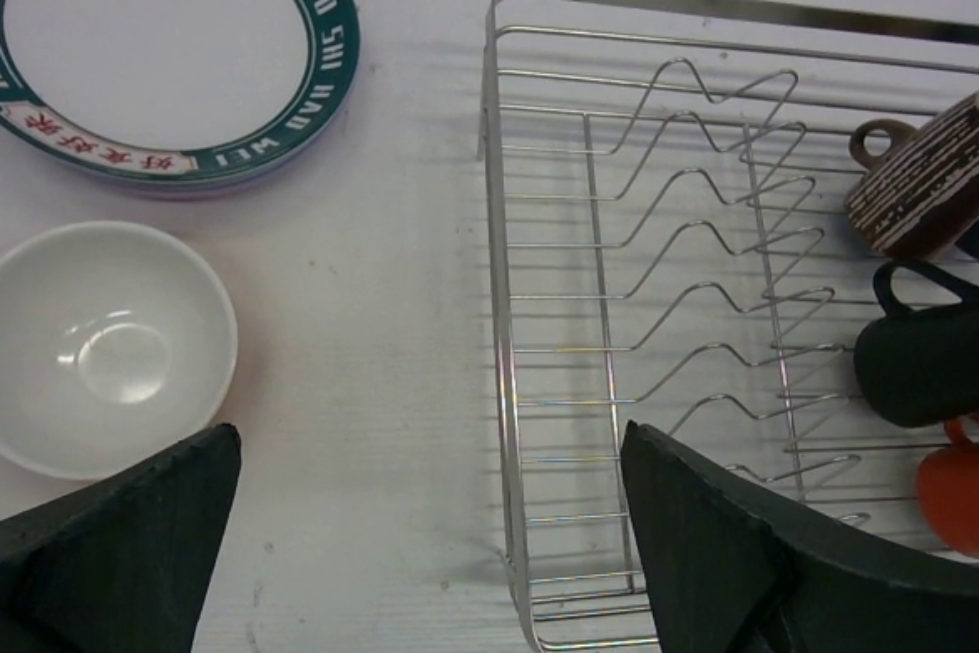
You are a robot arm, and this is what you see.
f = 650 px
Operator: Is more or less of the black mug @ (x=921, y=357) found on the photo's left half than on its right half?
Robot: less
Operator: If this photo were printed mirror-reversed across a two-page spread, which page would the orange mug @ (x=949, y=483) be on, left or right?
Robot: left
Operator: If you read the image row by row starting at the top edge, which of the black mug @ (x=921, y=357) or the orange mug @ (x=949, y=483) comes up first?
Robot: the black mug
Operator: From the camera's own point of view, is the black mug @ (x=921, y=357) toward its left or right?
Robot: right
